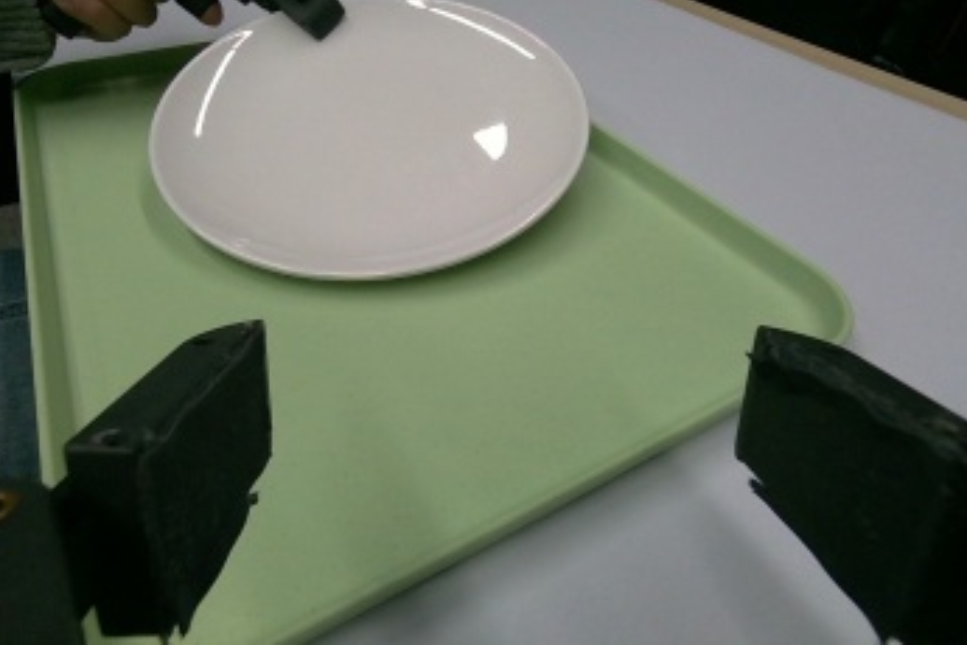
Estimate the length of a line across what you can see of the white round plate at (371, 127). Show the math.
Actual size ~ 20.7 cm
Opposite edges: (149, 137), (587, 137)
Size in pixels = 587 - 149 = 438 px
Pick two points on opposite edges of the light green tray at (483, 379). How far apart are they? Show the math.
Actual size ~ 28.4 cm
Opposite edges: (36, 360), (843, 298)
Size in pixels = sqrt((843 - 36)**2 + (360 - 298)**2) = 809 px
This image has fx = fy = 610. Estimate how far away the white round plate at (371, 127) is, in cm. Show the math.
Distance from the camera = focal length * actual size / size in pixels = 610 * 20.7 / 438 = 28.8 cm
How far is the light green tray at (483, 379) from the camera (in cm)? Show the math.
Distance from the camera = focal length * actual size / size in pixels = 610 * 28.4 / 809 = 21.4 cm
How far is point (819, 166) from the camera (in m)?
0.323
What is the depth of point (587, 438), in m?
0.191
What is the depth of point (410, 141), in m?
0.310
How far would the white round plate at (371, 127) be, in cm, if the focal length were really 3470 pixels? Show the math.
Distance from the camera = focal length * actual size / size in pixels = 3470 * 20.7 / 438 = 164.0 cm
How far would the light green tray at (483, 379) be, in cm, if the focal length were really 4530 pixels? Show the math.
Distance from the camera = focal length * actual size / size in pixels = 4530 * 28.4 / 809 = 159.0 cm
